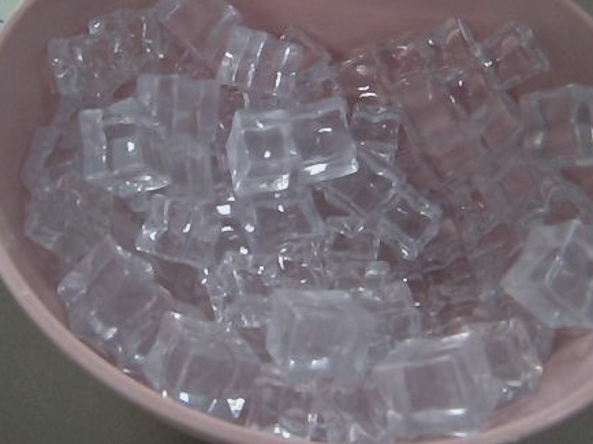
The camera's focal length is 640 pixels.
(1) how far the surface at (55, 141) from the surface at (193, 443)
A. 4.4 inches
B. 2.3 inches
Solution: A.
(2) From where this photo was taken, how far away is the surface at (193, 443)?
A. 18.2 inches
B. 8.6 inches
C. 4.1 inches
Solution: B.
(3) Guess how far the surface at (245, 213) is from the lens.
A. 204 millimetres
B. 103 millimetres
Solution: A.
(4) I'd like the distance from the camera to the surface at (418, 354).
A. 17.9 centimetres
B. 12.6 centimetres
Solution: A.
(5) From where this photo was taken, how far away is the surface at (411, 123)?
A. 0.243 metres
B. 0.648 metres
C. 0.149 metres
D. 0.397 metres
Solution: A.
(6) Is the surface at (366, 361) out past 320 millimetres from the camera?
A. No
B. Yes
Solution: A.
